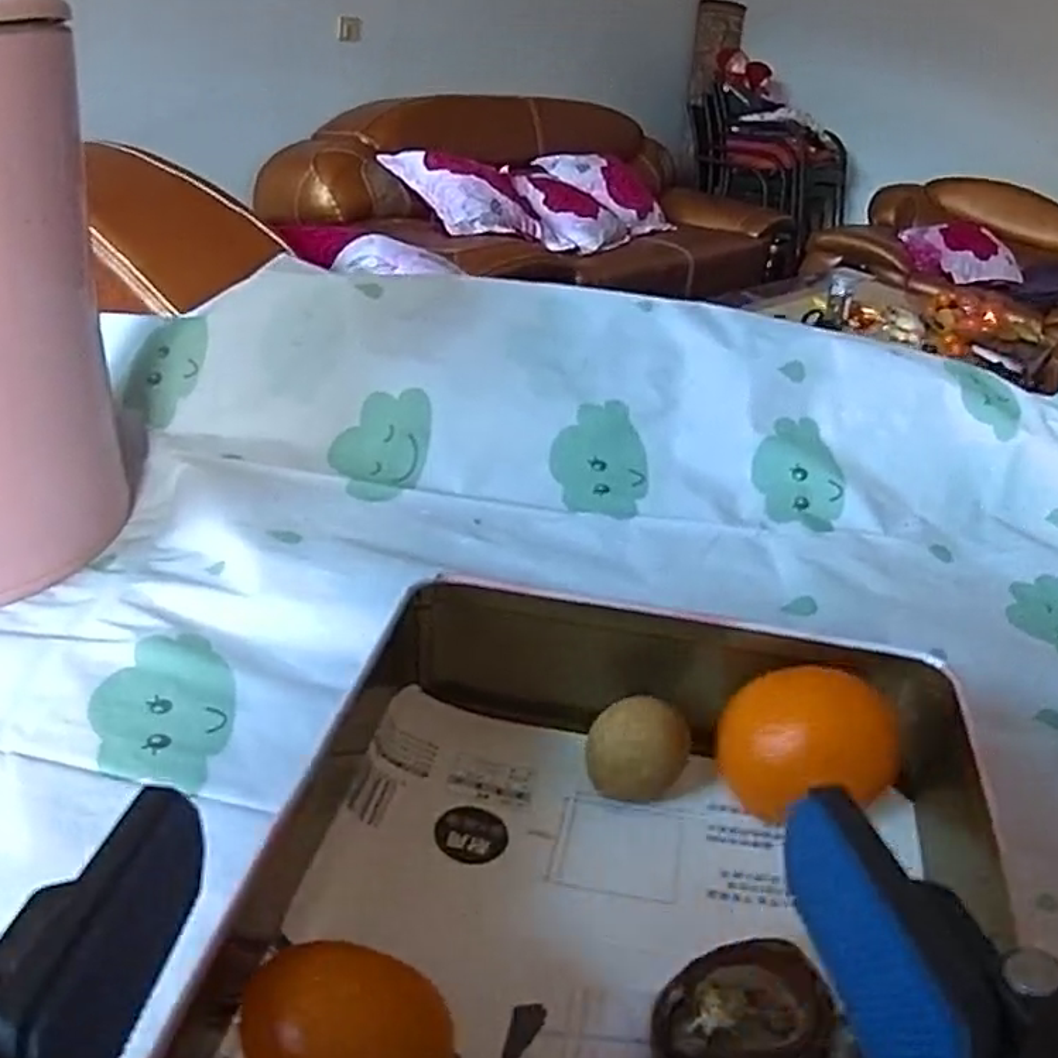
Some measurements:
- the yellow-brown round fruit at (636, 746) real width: 2.7 cm.
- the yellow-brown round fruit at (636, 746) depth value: 21.3 cm.
